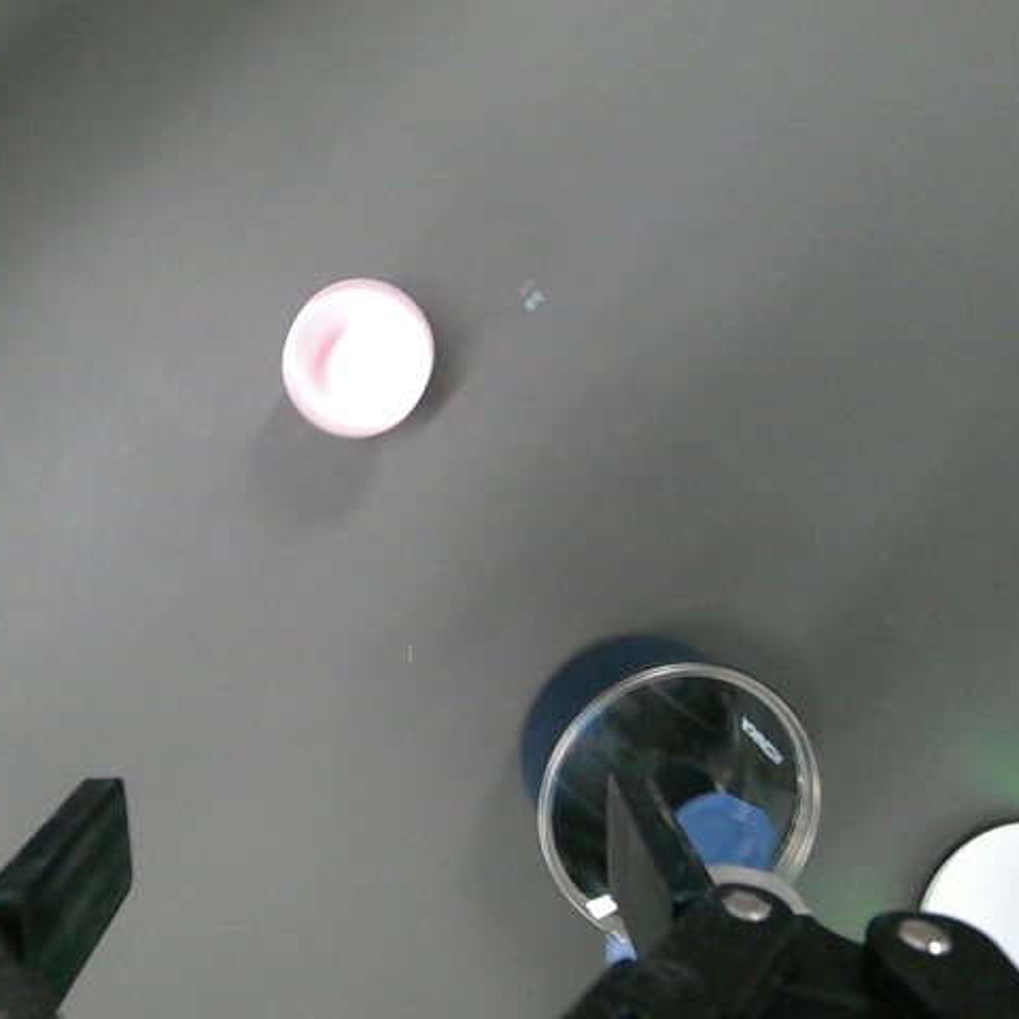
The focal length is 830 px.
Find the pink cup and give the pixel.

(357, 357)

